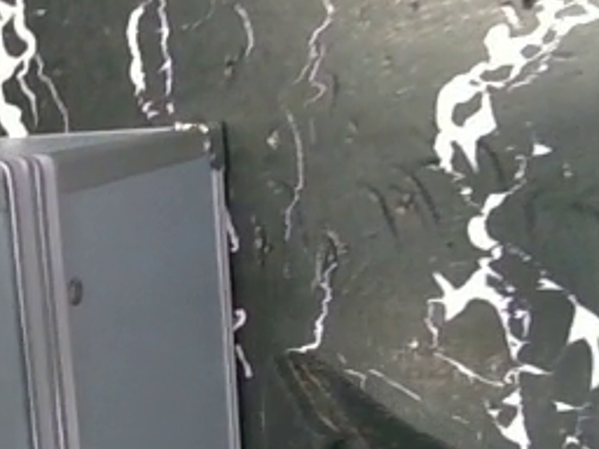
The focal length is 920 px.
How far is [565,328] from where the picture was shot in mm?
278

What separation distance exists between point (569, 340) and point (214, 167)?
0.384 ft

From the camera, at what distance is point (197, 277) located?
0.919 ft

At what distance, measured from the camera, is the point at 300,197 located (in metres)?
0.293

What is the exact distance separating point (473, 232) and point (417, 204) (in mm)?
18

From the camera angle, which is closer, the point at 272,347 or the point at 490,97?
the point at 490,97

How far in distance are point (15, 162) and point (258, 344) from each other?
144 mm

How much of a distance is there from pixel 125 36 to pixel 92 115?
2.9cm

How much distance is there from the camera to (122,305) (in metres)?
0.226

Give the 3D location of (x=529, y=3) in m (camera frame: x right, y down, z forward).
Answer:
(0.062, -0.060, 0.267)

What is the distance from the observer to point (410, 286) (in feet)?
0.946

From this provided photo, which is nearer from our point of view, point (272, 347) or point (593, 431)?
point (593, 431)

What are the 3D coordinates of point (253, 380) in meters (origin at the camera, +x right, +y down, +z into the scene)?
(-0.016, 0.052, 0.307)

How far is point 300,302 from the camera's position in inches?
11.75

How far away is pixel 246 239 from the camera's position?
30.0 cm

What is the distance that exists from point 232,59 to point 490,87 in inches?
3.04

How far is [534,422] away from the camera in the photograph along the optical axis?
0.285 metres

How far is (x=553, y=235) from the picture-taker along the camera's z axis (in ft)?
0.903

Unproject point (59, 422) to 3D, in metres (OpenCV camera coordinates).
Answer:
(-0.051, 0.042, 0.190)

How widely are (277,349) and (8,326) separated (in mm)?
141

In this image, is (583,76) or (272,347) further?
(272,347)
